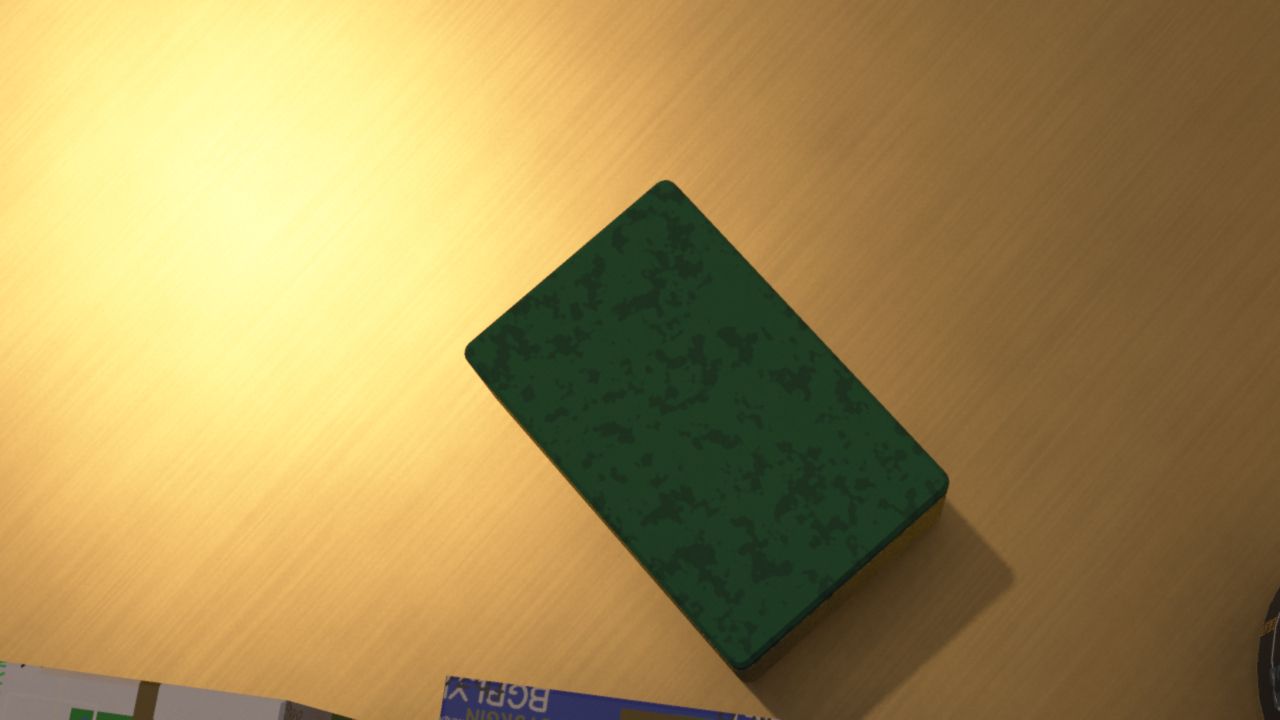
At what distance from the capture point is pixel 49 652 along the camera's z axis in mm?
431

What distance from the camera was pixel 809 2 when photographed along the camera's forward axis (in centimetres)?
45.1

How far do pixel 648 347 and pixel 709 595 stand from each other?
2.07 inches

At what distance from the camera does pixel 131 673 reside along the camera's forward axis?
1.404 feet

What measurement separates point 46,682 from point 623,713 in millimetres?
113

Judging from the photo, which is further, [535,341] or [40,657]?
[40,657]

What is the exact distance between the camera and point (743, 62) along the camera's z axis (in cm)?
44.9

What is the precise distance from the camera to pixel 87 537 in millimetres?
437

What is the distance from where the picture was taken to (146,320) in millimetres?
449

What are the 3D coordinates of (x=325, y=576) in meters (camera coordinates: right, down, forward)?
(-0.070, 0.048, 0.429)

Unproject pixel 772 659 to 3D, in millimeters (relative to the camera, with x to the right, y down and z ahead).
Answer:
(28, 62, 401)

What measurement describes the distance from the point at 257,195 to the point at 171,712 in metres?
0.140

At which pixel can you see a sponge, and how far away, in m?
[710,429], 0.390 m

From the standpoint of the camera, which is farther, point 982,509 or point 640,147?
point 640,147

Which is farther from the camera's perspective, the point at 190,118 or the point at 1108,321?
the point at 190,118

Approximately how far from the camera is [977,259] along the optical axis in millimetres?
431

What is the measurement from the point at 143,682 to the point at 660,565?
10.2cm

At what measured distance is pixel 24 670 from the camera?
0.365m
